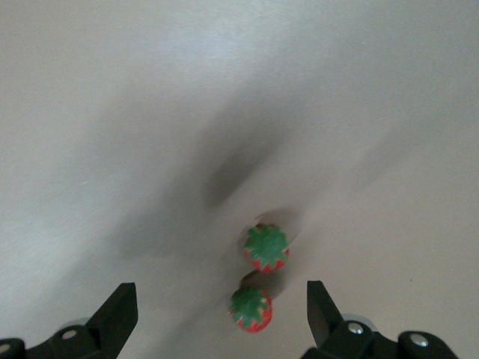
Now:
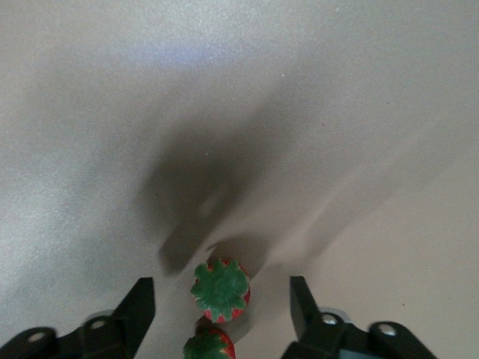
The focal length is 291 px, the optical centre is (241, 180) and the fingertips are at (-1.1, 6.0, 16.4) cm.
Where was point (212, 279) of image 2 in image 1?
[262, 236]
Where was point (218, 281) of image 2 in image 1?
[266, 238]
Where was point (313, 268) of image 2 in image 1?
[339, 239]
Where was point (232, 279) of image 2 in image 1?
[276, 238]
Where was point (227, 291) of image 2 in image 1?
[272, 246]
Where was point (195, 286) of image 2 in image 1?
[248, 242]
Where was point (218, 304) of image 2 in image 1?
[265, 255]
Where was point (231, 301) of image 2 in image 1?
[276, 254]
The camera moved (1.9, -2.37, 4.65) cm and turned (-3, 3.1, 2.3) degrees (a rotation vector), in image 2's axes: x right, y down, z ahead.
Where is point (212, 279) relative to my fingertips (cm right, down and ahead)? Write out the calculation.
Match in image 1: (262, 236)
Lens distortion: small
With the camera's turn undone = (262, 236) rotated by (3, -3.1, -2.3) degrees = (248, 220)
Parallax in y = 220 - 279 = -59 px
Pixels from centre = 220 - 180 = 40 px
Depth = (focal length * move down - pixels from centre * move ahead) / parallax = (291 * (-2.37) - 40 * 4.65) / (-59) = (-689.67 - 186) / (-59) = -875.67 / (-59) = 14.8 cm
Right of the camera = (x - centre x) * depth / focal length = (212 - 241) * 14.8 / 291 = -1.5 cm
Down from the camera = (y - centre y) * depth / focal length = (279 - 180) * 14.8 / 291 = 5.0 cm
Offset = (right, down, depth) - fingertips = (-1.5, 5.0, 14.8) - (-1.1, 6.0, 16.4) = (-0.4, -1.0, -1.6) cm
Between the fingers? maybe
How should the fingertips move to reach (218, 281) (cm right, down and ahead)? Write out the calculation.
Match in image 1: (266, 238)
Lens distortion: small
With the camera's turn undone = (266, 238) rotated by (3, -3.1, -2.3) degrees = (252, 221)
Parallax in y = 221 - 281 = -60 px
Pixels from centre = 221 - 180 = 41 px
Depth = (focal length * move down - pixels from centre * move ahead) / parallax = (291 * (-2.37) - 41 * 4.65) / (-60) = (-689.67 - 190.65) / (-60) = -880.32 / (-60) = 14.7 cm
Right of the camera = (x - centre x) * depth / focal length = (218 - 241) * 14.7 / 291 = -1.2 cm
Down from the camera = (y - centre y) * depth / focal length = (281 - 180) * 14.7 / 291 = 5.1 cm
Offset = (right, down, depth) - fingertips = (-1.2, 5.1, 14.7) - (-1.1, 6.0, 16.4) = (-0.1, -0.9, -1.7) cm
Between the fingers? maybe
